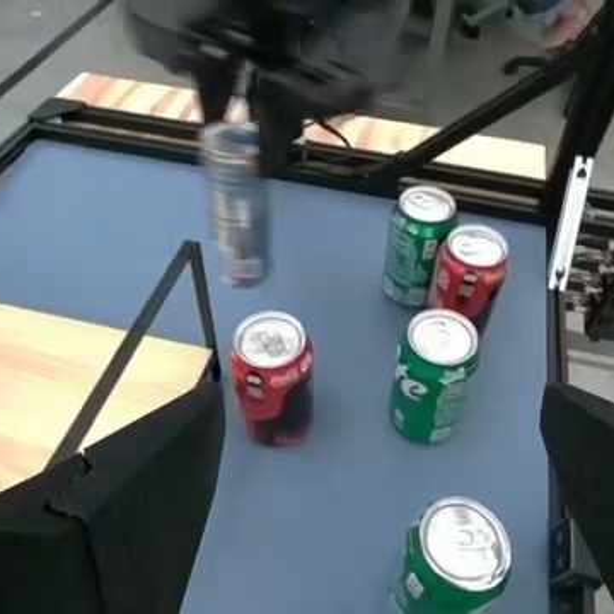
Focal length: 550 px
**Question:** how far forward must the claw go to be level with the red can at pixel 272,347
Answer in mm.
**Answer:** 289mm

**Question:** how do i move the hand so it points straight at the green can at pixel 457,556, left/right and up/down
Answer in mm.
**Answer:** 65mm right; 193mm down

**Question:** How far apart sideways are the gripper tips and the red can at pixel 272,347, and in what direction in mm?
**Answer:** 56mm left

**Question:** How far ahead along the tool axis is the green can at pixel 457,556 from the TCP in mm?
**Answer:** 162mm

